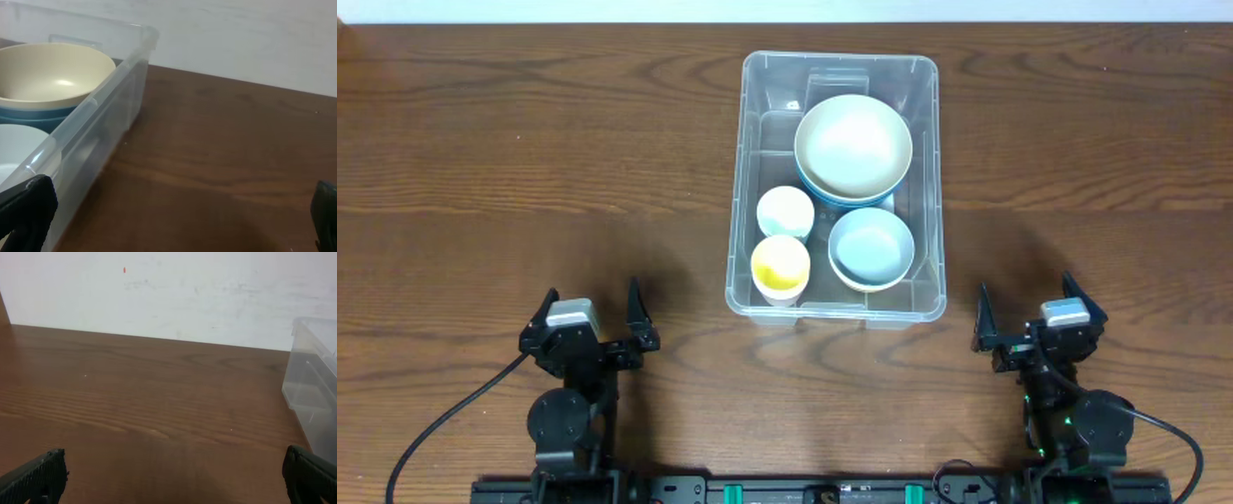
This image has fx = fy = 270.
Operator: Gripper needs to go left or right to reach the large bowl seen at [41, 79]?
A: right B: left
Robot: B
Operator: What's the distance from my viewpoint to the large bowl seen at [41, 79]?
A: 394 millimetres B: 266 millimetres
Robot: A
